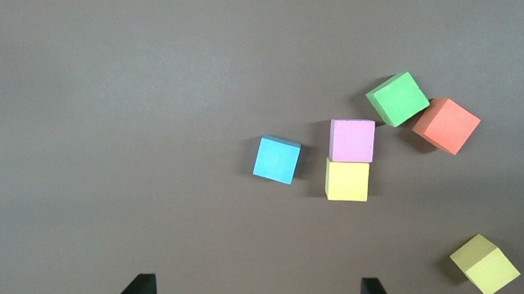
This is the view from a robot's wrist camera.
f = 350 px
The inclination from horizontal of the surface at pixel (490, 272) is 1°.
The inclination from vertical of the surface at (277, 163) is 89°.
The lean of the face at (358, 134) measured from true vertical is 90°.
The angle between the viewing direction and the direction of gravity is 9°.
